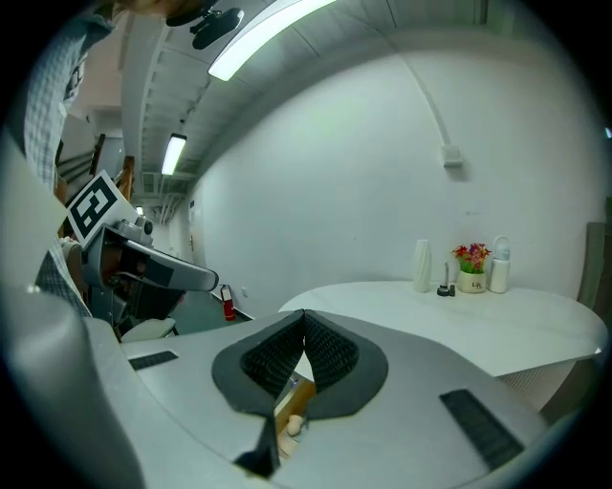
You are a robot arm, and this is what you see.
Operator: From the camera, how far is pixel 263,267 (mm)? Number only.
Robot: 1219
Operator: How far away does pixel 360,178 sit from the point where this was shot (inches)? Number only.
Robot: 27.5
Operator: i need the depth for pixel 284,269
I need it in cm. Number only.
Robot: 107.2
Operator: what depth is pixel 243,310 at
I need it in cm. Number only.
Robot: 154.6
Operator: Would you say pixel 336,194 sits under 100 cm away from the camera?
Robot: Yes.
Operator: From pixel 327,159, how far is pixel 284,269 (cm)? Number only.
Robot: 81.4
